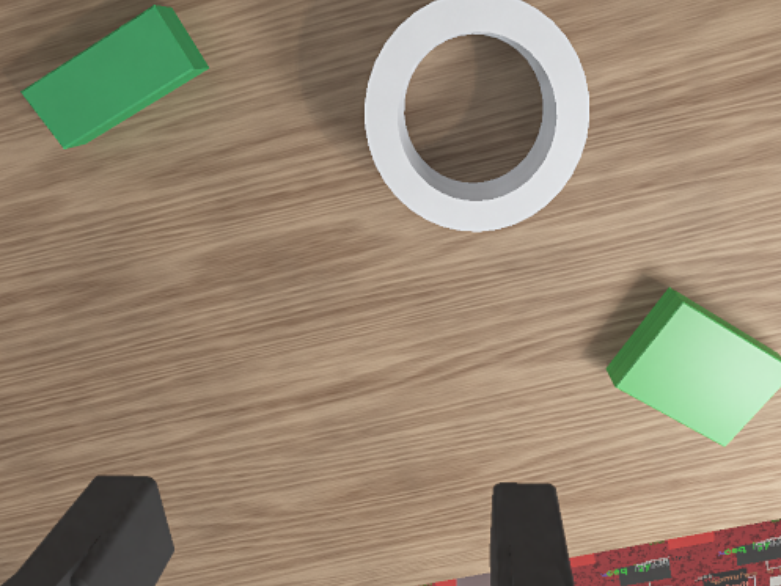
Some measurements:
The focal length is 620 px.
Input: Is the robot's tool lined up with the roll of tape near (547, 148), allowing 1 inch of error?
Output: No.
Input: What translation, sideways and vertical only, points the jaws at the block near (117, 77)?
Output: 6.0 inches left, then 1.8 inches up.
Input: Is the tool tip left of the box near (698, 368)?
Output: Yes.
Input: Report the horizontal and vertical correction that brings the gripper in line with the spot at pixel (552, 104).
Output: 2.5 inches right, then 1.3 inches up.
